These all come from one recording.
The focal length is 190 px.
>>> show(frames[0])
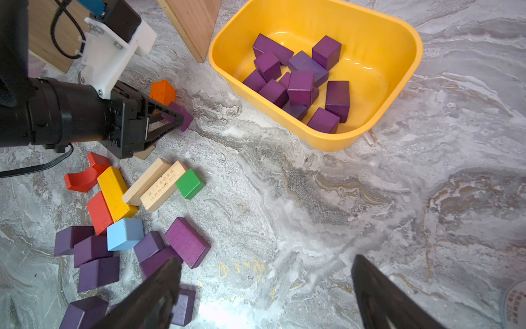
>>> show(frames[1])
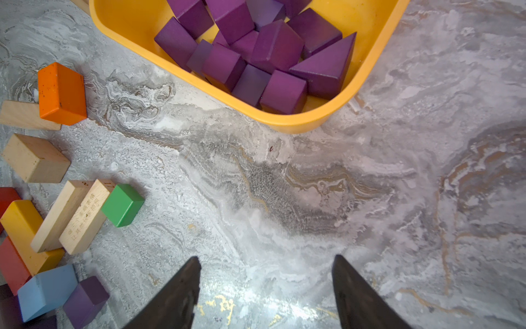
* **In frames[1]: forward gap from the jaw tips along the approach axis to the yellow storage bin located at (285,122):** 1.8 inches
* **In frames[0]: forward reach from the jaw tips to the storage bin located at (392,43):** 7.8 inches
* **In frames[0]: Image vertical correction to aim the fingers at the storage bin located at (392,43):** up
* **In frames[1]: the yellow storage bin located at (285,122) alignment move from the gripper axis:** right by 0.5 inches / up by 2.3 inches
